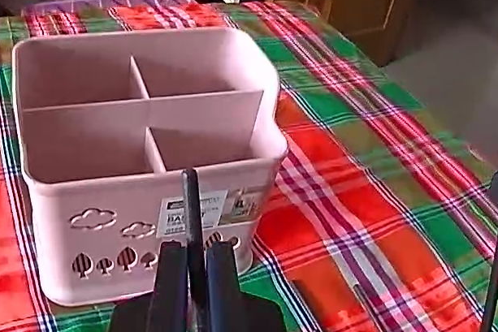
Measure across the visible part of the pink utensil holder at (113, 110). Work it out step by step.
True span ≈ 15.3 cm
Edge pixels: (24, 176), (285, 140)
Span in pixels = √((285 - 24)² + (176 - 140)²) = 263 px
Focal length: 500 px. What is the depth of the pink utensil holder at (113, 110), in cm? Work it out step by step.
Depth = focal length · true span / span in pixels = 500 · 15.3 / 263 = 29.1 cm
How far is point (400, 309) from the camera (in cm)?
32.9
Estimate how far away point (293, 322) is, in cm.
31.6
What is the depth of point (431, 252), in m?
0.371
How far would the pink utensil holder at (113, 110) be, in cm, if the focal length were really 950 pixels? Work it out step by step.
Depth = focal length · true span / span in pixels = 950 · 15.3 / 263 = 55.3 cm
